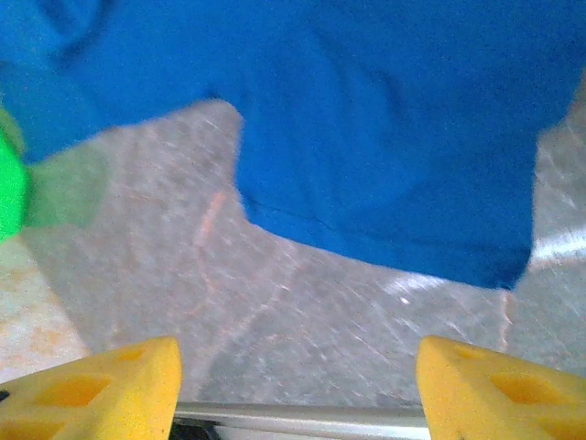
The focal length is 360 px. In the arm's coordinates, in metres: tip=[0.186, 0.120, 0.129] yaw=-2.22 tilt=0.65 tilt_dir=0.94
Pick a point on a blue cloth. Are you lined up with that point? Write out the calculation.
Blue cloth: pixel (396, 114)
Where the gripper would land if it went straight down: (438, 205)
Error right in the image ≈ -0.026 m
Error up in the image ≈ 0.041 m
Image right, in the arm's axes = (cos(yaw), sin(yaw)) = (cos(-2.22), sin(-2.22)) = (-0.605, -0.797)
Image up, in the arm's axes = (-sin(yaw), cos(yaw)) = (0.797, -0.605)
Move = error right × image right + error up × image up = -0.026 × (-0.605, -0.797) + 0.041 × (0.797, -0.605) = (0.048, -0.004) m
Target = tip + move = (0.186, 0.120) + (0.048, -0.004) = (0.234, 0.116) m
Length of the move = √(0.048² + (-0.004)²) = 0.048 m
Lined up (within 0.02 m)? 0.048 ≥ 0.02, so no
